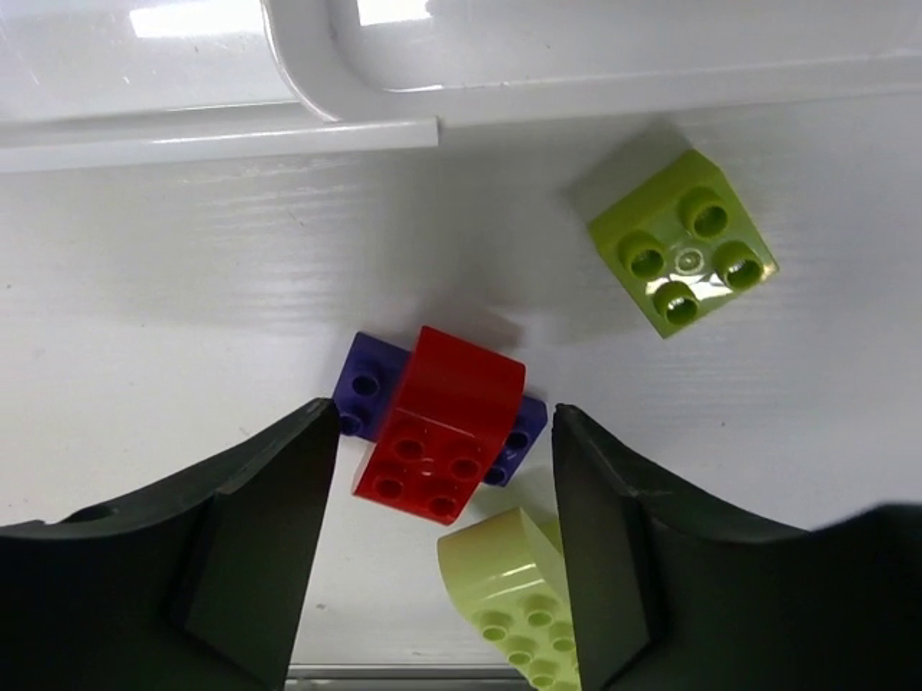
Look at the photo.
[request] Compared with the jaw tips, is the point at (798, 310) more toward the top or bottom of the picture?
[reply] Top
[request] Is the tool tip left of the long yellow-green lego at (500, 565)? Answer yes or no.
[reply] Yes
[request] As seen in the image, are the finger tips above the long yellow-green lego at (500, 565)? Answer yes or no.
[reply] Yes
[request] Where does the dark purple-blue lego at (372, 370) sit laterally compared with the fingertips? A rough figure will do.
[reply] Left: 0.02 m
